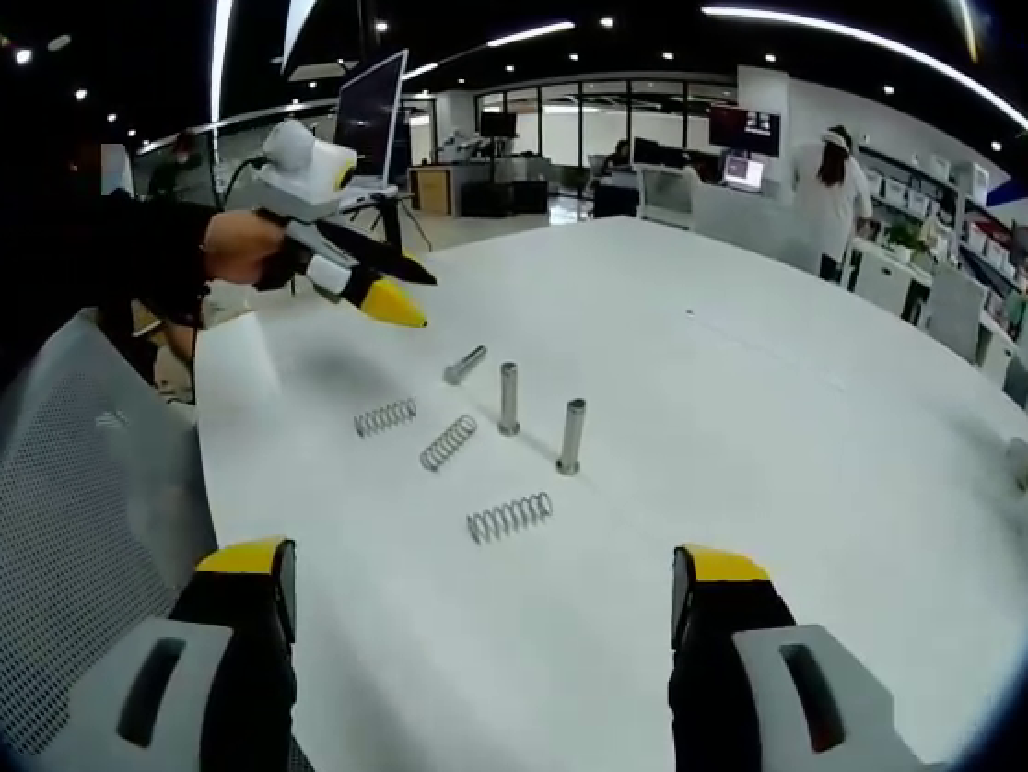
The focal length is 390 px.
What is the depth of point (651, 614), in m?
0.171
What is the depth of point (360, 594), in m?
0.194
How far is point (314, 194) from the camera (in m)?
0.257
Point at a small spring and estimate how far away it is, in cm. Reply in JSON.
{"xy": [373, 422], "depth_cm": 32.4}
